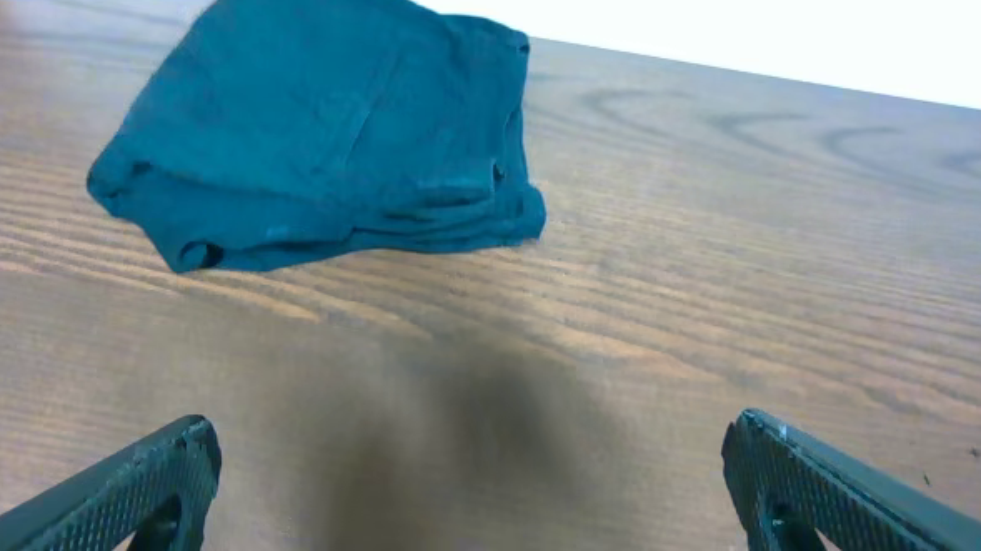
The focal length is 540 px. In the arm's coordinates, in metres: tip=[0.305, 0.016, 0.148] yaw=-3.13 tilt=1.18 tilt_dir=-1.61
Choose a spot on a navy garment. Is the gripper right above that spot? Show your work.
Navy garment: at (315, 143)
Spot straight below the gripper: below the picture
Error right in the picture ≈ -0.084 m
Error up in the picture ≈ 0.235 m
Picture right, in the arm's axes = (cos(yaw), sin(yaw)) = (cos(-3.13), sin(-3.13)) = (-1.000, -0.012)
Picture up, in the arm's axes = (-sin(yaw), cos(yaw)) = (0.012, -1.000)
Move = error right × picture right + error up × picture up = -0.084 × (-1.000, -0.012) + 0.235 × (0.012, -1.000) = (0.087, -0.234) m
Target = tip + move = (0.305, 0.016) + (0.087, -0.234) = (0.392, -0.218) m
Distance to move = √(0.087² + (-0.234)²) = 0.250 m
Lined up (within 0.02 m)? 0.250 ≥ 0.02, so no
